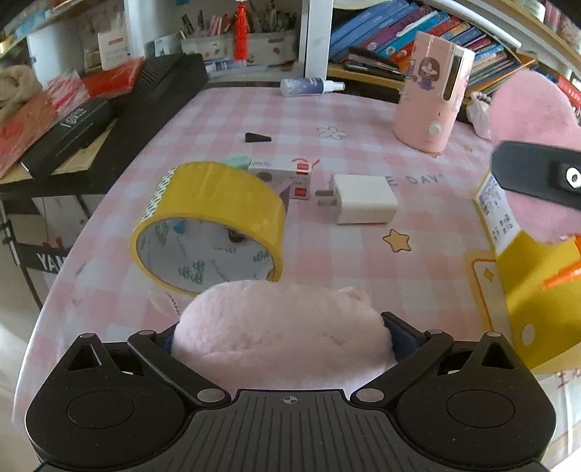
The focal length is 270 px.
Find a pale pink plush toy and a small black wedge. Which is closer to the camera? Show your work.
Pale pink plush toy: pixel (279, 333), depth: about 9.4 cm
Small black wedge: pixel (256, 138), depth: about 30.7 cm
Depths: 9.4 < 30.7
Closer: pale pink plush toy
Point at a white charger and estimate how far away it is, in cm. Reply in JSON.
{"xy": [363, 200], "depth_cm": 21.3}
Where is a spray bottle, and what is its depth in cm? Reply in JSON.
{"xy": [312, 86], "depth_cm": 40.5}
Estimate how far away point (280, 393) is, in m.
0.061
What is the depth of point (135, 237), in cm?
12.9
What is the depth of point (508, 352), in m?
0.066
